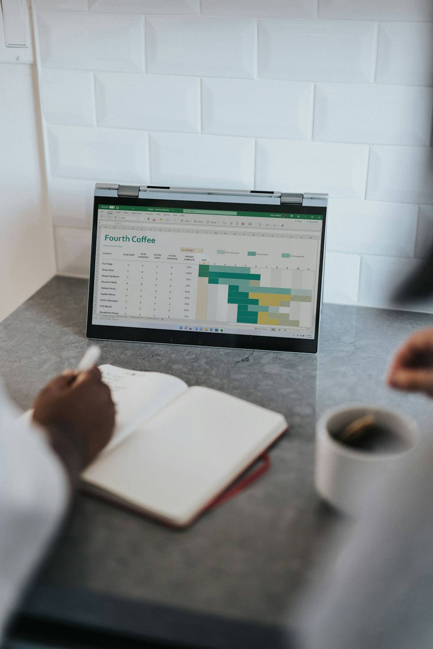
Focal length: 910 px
Now find how far the laptop at column 207, row 266 is from the white ceramic mug at column 354, row 462. I need it in millimeters. Roughly is fine. 411 mm
Which is farther away in this picture, the laptop or the open notebook? the laptop
From where this photo was taken, how far away is the spot at pixel column 330, row 78 (millimeters)? Roughly is fine. 1202 mm
The spot at pixel column 125, row 340 or the white ceramic mug: which one is farther away from the camera? the spot at pixel column 125, row 340
please estimate depth for the spot at pixel column 47, row 44
I need it in millimeters. Roughly is fine. 1269 mm
